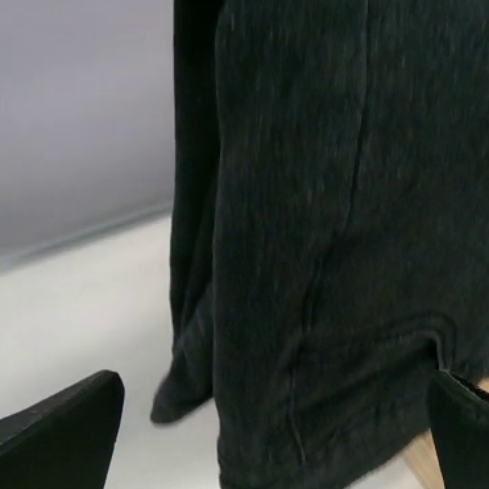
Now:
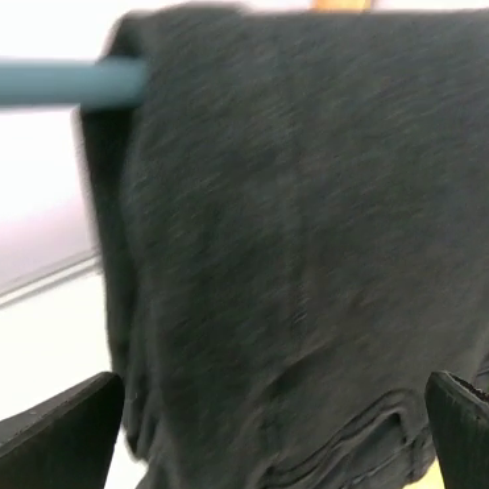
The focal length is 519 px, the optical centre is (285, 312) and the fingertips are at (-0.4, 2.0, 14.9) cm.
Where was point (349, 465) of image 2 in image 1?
[378, 388]
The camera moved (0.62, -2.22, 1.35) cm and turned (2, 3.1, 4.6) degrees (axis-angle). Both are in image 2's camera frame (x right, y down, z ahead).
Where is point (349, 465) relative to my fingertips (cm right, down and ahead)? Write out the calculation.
In image 1: (378, 388)
Lens distortion: small
Corrected for the turn = (378, 388) rotated by (-2, -3.1, -4.6) degrees = (356, 399)
Disparity in y = 399 − 465 = -66 px
Pixels from centre = 399 − 312 = 87 px
Depth = (focal length × move down − pixels from centre × move ahead) / disparity = (519 × (-2.22) − 87 × 1.35) / (-66) = (-1152.18 − 117.45) / (-66) = -1269.63 / (-66) = 19.2 cm
Right of the camera = (x − centre x) × depth / focal length = (349 − 285) × 19.2 / 519 = 2.4 cm
Down from the camera = (y − centre y) × depth / focal length = (465 − 312) × 19.2 / 519 = 5.7 cm
Offset = (right, down, depth) − fingertips = (2.4, 5.7, 19.2) − (-0.4, 2.0, 14.9) = (2.8, 3.7, 4.3) cm
Between the fingers? no
